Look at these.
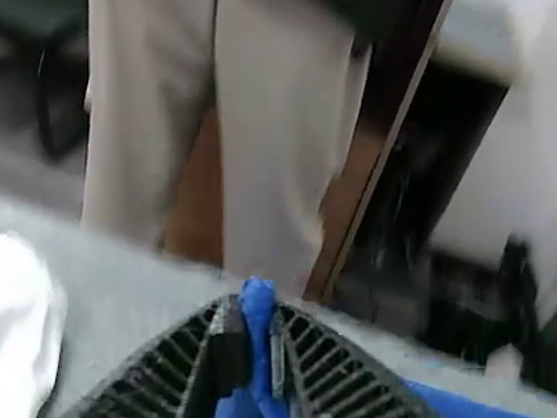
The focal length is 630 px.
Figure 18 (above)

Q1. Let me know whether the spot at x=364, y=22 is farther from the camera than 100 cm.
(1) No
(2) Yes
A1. (1) No

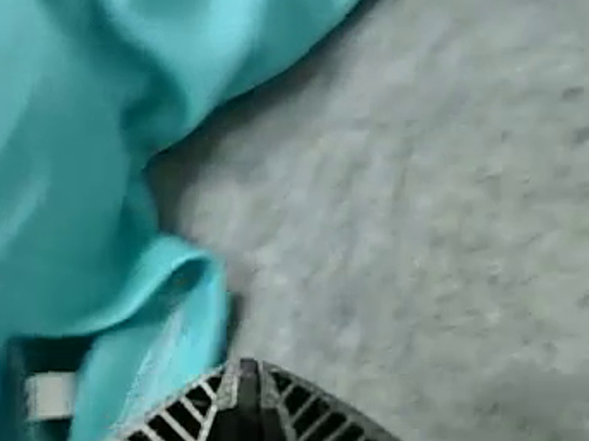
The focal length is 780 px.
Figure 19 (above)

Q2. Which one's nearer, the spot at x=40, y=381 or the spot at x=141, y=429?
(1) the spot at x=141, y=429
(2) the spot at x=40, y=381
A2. (1) the spot at x=141, y=429

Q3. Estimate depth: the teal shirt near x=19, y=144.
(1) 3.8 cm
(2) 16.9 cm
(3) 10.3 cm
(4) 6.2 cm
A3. (2) 16.9 cm

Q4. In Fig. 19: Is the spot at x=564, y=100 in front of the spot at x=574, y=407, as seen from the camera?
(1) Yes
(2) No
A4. (2) No

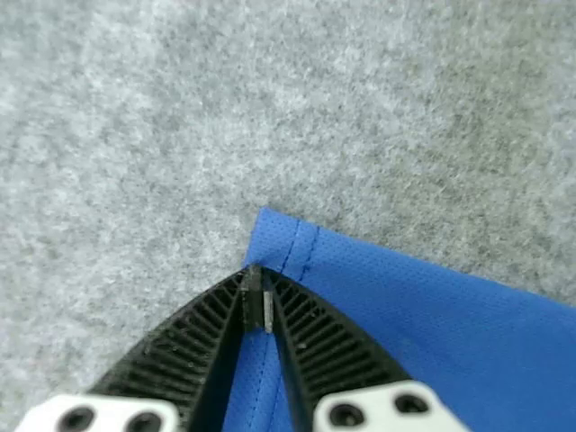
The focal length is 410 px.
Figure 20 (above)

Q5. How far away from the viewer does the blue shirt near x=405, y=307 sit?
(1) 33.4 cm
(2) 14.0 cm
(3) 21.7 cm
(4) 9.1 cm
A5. (2) 14.0 cm

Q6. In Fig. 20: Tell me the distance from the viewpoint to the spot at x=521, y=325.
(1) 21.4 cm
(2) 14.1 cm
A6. (2) 14.1 cm

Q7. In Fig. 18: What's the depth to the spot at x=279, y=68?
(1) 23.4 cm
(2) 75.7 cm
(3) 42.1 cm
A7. (2) 75.7 cm

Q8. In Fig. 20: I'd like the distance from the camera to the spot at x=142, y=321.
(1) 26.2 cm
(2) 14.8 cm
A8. (2) 14.8 cm

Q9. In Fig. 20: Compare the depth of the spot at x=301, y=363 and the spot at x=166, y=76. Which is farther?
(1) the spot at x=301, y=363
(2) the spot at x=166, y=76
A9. (2) the spot at x=166, y=76

